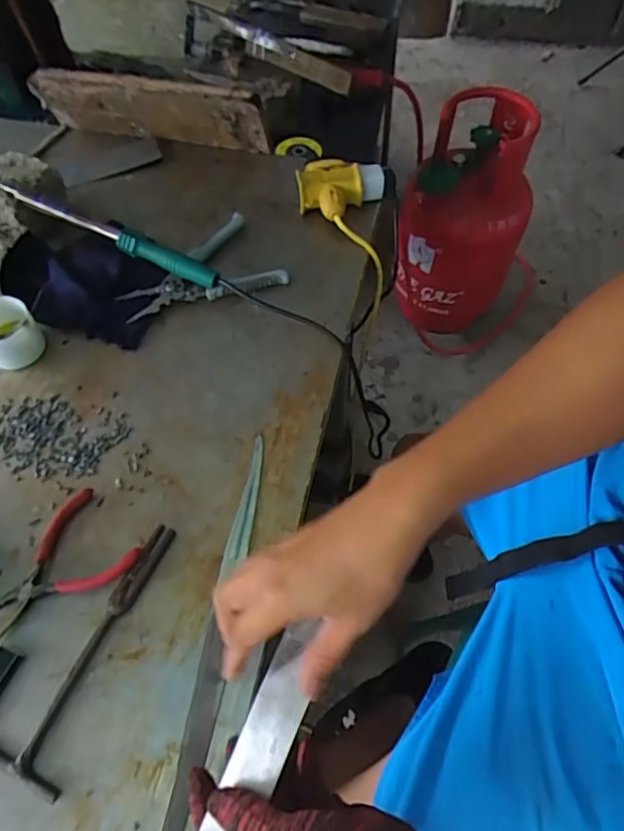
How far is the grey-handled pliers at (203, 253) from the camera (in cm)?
68.8
